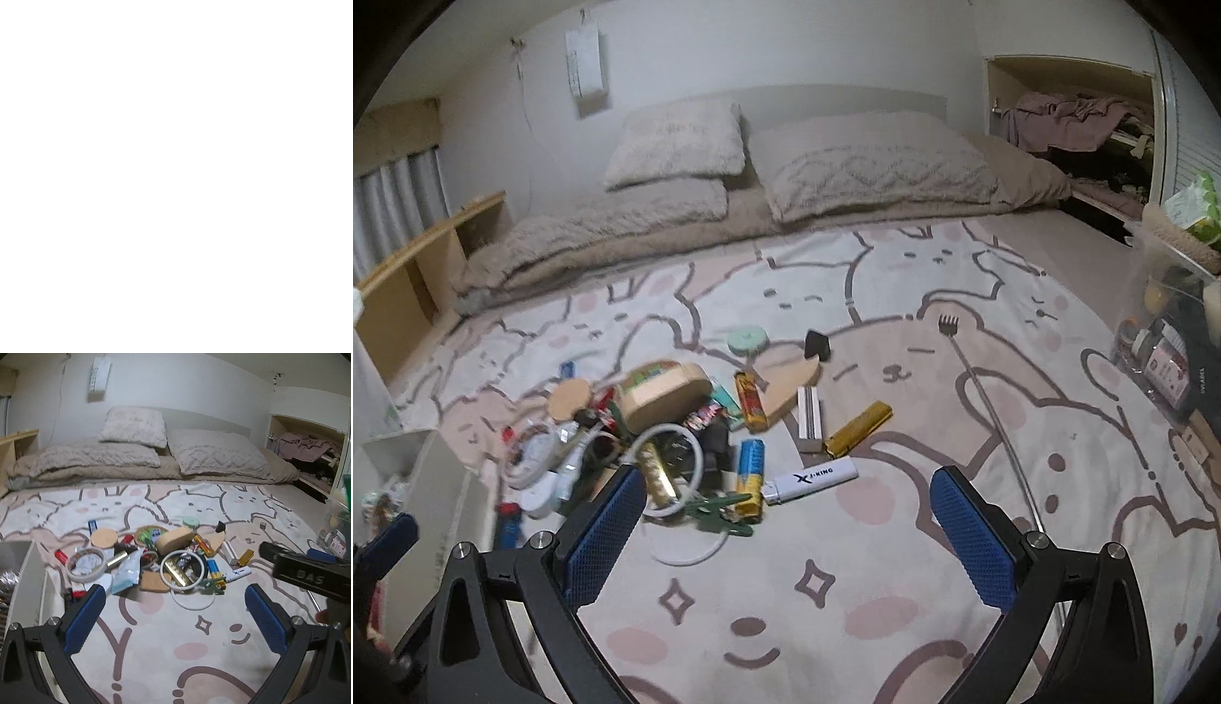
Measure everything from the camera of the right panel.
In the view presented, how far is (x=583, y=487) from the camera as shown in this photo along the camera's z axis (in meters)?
0.264

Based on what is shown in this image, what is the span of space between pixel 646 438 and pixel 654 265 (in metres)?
0.495

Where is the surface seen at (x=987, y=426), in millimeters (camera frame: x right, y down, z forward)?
(186, 51, 275)

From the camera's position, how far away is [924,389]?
32.7 cm

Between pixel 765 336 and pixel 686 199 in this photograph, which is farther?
pixel 686 199

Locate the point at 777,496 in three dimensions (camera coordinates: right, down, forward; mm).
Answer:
(-10, 97, 248)

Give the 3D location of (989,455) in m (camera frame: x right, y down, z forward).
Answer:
(0.175, 0.073, 0.251)

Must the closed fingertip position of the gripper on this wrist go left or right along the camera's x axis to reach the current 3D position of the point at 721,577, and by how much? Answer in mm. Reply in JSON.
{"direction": "left", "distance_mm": 52}

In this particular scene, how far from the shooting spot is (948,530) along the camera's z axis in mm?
91

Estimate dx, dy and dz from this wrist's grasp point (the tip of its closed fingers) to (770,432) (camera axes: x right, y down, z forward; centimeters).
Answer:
(-1.9, 2.0, 17.8)

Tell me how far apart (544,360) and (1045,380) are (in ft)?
2.350

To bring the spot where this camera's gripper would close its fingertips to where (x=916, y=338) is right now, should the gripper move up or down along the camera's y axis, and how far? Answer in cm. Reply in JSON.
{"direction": "up", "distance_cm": 7.7}

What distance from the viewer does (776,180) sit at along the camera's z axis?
0.730 meters

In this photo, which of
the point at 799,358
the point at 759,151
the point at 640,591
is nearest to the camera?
the point at 640,591

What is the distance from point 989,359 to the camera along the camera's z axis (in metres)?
0.344

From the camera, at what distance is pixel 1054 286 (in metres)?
0.437

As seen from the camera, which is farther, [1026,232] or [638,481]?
[1026,232]

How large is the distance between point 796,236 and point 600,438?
0.585m

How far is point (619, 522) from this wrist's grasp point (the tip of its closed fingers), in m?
0.070

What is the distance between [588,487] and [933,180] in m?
0.946

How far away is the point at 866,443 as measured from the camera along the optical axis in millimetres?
285

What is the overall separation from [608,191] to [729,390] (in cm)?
75.2

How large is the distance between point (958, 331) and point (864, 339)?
124 millimetres

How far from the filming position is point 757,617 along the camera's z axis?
0.181 m

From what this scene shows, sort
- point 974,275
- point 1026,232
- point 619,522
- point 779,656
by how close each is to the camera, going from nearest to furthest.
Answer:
point 619,522 → point 779,656 → point 974,275 → point 1026,232

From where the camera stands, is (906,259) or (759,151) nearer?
(906,259)

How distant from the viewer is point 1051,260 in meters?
0.514
